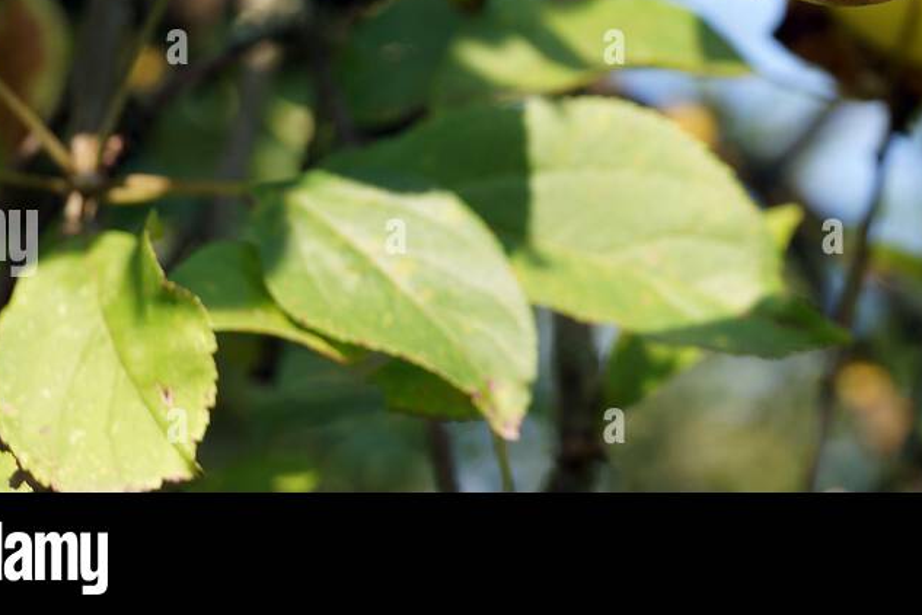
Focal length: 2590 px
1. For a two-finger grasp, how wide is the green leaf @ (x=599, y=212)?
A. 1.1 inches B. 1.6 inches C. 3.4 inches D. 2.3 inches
B. 1.6 inches
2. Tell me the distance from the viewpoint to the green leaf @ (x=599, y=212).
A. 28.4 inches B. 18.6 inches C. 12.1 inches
B. 18.6 inches
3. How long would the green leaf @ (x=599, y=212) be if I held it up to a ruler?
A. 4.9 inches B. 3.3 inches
B. 3.3 inches
